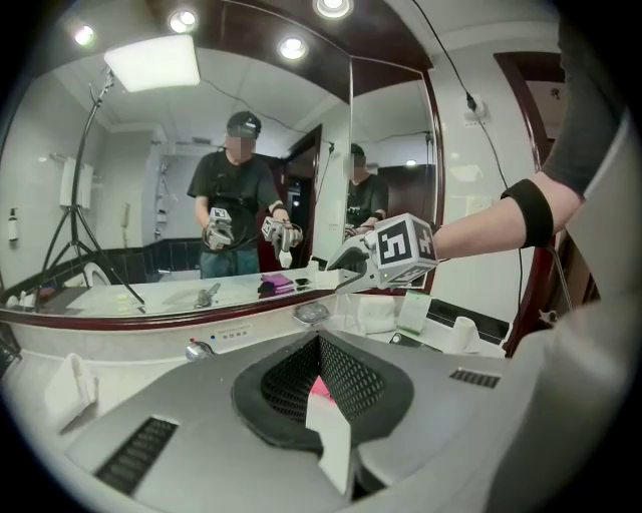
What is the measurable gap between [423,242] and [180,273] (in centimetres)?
258.9

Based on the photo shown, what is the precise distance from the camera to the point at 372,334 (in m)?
0.457

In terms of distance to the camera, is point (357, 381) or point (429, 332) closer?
point (357, 381)

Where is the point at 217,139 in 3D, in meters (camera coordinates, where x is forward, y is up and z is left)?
(1.391, 1.409, 1.235)

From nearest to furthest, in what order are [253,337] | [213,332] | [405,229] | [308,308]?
[405,229] → [213,332] → [253,337] → [308,308]

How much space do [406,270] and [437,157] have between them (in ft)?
1.981

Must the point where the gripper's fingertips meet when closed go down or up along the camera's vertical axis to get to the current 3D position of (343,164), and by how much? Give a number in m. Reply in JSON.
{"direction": "up", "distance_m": 0.610}

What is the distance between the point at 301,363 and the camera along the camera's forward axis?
0.257 feet

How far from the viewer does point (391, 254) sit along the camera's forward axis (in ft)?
0.630

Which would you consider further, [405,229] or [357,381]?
[405,229]

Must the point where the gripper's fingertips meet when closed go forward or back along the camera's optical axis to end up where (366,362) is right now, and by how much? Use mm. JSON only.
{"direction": "back", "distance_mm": 48}

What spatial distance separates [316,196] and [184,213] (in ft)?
6.065

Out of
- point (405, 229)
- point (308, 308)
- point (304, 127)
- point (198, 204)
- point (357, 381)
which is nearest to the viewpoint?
point (357, 381)

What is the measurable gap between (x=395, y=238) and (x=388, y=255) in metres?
0.025

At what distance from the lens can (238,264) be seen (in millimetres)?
904

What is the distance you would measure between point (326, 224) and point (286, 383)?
3.312 feet

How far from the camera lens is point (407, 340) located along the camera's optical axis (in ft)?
1.318

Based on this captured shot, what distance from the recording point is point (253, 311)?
1.171 feet

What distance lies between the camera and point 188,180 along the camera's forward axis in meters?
1.502

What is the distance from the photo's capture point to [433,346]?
1.216 ft

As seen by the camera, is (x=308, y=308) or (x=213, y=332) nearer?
(x=213, y=332)

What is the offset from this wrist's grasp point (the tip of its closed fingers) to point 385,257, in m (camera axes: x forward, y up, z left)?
(0.091, 0.049, -0.087)

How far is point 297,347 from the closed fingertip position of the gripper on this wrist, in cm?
3.5

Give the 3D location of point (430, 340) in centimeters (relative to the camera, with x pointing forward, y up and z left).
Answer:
(40.1, -29.2, -38.2)

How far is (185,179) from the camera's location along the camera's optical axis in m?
1.470

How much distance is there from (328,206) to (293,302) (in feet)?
2.450

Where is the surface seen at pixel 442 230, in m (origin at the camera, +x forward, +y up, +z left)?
(0.208, 0.038, -0.207)
